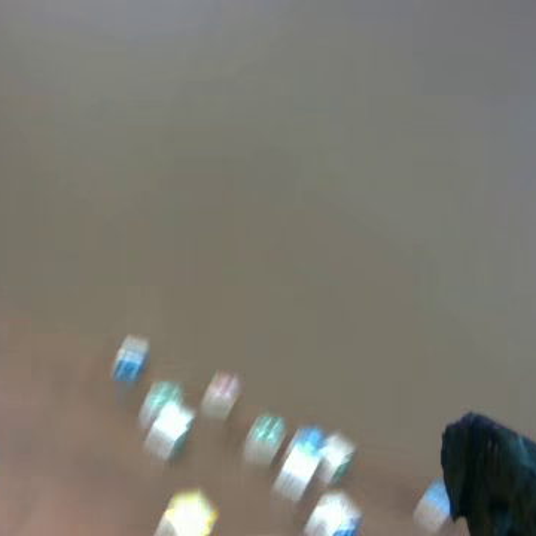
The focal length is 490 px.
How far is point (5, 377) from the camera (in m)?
0.51
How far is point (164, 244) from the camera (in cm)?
61.3
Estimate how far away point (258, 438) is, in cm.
55.0
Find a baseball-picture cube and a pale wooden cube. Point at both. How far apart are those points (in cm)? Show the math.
Baseball-picture cube: pixel (267, 434), depth ≈ 55.5 cm
Pale wooden cube: pixel (170, 429), depth ≈ 49.0 cm
Difference in the image plane ≈ 10.8 cm
Depth difference = 55.5 − 49.0 = 6.5 cm
Straight-line distance = √(difference in the image plane² + depth difference²) = √(10.8² + 6.5²) = 12.6 cm
